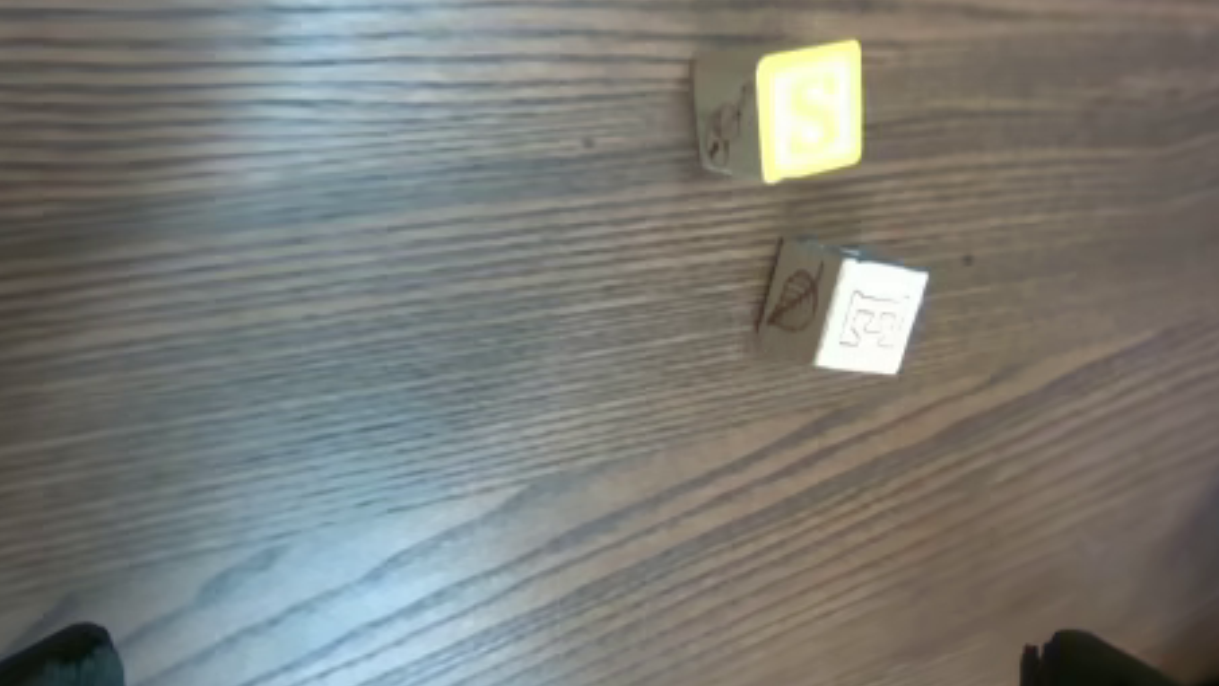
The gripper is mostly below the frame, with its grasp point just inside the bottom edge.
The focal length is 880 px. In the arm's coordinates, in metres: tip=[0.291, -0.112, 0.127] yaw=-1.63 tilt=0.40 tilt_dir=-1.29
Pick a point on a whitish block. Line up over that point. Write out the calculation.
Whitish block: at (843, 299)
Where the gripper would land: (350, 333)
Gap right in the image ≈ 0.125 m
Gap up in the image ≈ 0.005 m
Image right, in the arm's axes = (cos(yaw), sin(yaw)) = (cos(-1.63), sin(-1.63)) = (-0.059, -0.998)
Image up, in the arm's axes = (-sin(yaw), cos(yaw)) = (0.998, -0.059)
Move = gap right × image right + gap up × image up = 0.125 × (-0.059, -0.998) + 0.005 × (0.998, -0.059) = (-0.002, -0.125) m
Goal = tip + move = (0.291, -0.112) + (-0.002, -0.125) = (0.289, -0.237) m
Length of the move = √((-0.002)² + (-0.125)²) = 0.125 m
Already lined up (within 0.02 m)? 0.125 ≥ 0.02, so no
